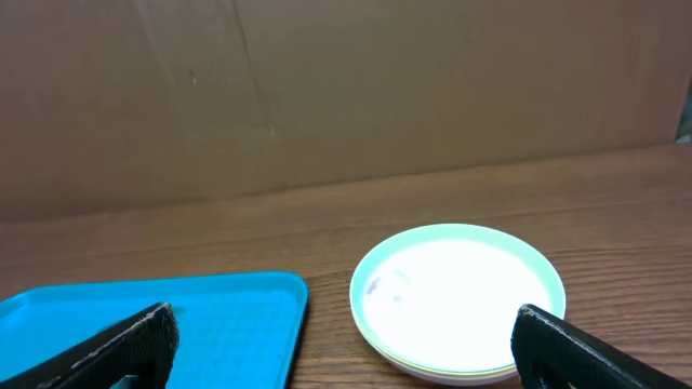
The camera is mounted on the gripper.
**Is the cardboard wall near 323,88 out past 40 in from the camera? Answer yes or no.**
No.

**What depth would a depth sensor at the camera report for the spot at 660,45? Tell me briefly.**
19.0 in.

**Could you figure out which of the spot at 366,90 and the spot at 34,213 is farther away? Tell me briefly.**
The spot at 34,213 is the farther one.

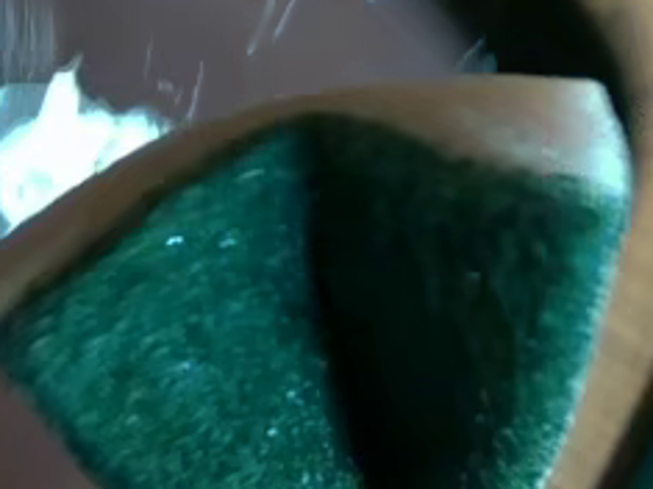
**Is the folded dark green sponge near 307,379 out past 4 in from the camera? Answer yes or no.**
No.

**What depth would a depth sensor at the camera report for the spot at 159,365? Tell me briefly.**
2.5 in.

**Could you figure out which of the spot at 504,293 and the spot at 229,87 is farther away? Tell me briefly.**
The spot at 229,87 is the farther one.

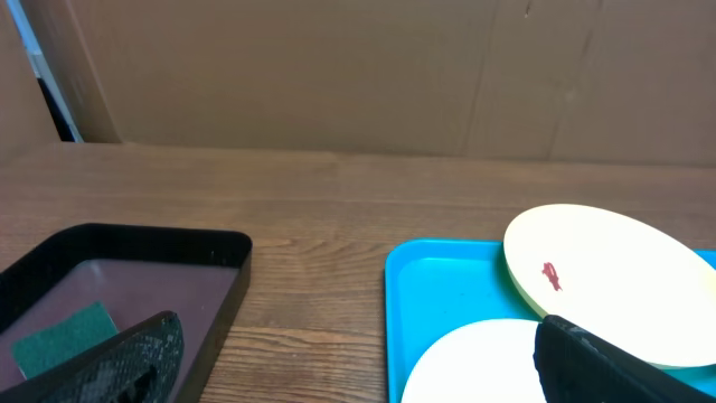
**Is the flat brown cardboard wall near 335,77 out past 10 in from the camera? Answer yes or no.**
Yes.

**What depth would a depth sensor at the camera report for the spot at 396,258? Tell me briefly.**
14.1 in.

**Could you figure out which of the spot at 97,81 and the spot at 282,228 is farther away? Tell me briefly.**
The spot at 97,81 is the farther one.

